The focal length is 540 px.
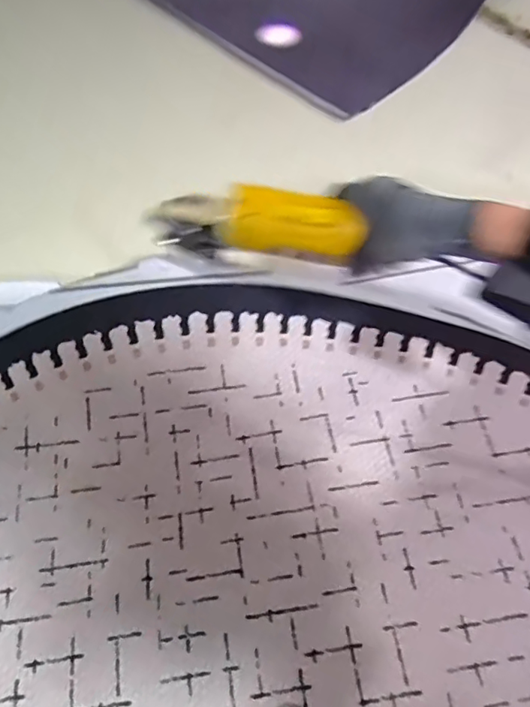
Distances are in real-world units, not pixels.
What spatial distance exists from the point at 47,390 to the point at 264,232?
0.969ft

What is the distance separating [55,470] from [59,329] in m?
0.151

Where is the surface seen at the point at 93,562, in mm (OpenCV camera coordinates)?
(-165, 201, 519)

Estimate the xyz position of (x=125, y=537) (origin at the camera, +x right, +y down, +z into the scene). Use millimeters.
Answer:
(-137, 181, 531)

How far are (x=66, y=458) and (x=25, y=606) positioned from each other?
0.141 metres

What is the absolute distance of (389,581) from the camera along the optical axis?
500mm

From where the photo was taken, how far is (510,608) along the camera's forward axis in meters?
0.485

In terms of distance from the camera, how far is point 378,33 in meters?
1.117

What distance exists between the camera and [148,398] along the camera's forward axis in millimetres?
594

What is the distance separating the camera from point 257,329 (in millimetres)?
622

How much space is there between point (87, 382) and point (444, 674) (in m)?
0.442

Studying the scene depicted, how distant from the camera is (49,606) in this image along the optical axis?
1.632 ft

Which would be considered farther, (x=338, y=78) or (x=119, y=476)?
(x=338, y=78)

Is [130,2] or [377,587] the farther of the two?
[130,2]

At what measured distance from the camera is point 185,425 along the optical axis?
59.0cm

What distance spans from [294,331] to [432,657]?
350 millimetres

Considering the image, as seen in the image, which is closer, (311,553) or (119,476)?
(311,553)

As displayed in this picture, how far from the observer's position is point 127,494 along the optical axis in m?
0.556

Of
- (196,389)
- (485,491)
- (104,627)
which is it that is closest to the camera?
(104,627)

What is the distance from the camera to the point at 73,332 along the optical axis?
591 mm

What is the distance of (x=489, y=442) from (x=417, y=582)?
0.167 m

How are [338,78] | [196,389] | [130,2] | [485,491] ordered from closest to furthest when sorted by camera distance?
[485,491] → [196,389] → [130,2] → [338,78]

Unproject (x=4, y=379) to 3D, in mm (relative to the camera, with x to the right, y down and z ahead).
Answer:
(-282, 28, 584)
